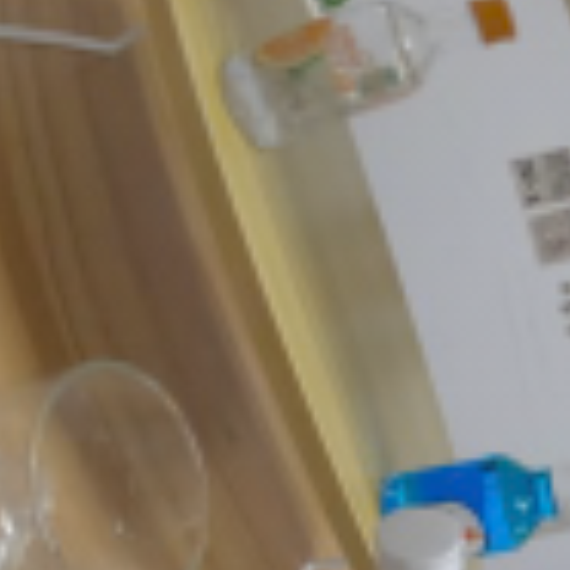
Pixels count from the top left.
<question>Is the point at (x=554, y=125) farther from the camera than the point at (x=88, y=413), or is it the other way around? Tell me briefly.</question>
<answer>The point at (x=554, y=125).</answer>
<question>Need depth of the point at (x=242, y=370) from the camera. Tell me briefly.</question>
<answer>Roughly 447 millimetres.</answer>
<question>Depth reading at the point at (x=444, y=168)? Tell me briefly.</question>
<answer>The depth is 1862 millimetres.</answer>
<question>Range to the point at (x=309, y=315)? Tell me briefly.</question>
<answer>About 190 millimetres from the camera.</answer>
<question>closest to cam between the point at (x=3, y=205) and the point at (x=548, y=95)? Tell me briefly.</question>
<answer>The point at (x=3, y=205).</answer>
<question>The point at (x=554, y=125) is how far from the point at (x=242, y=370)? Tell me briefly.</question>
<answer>Approximately 1708 millimetres.</answer>
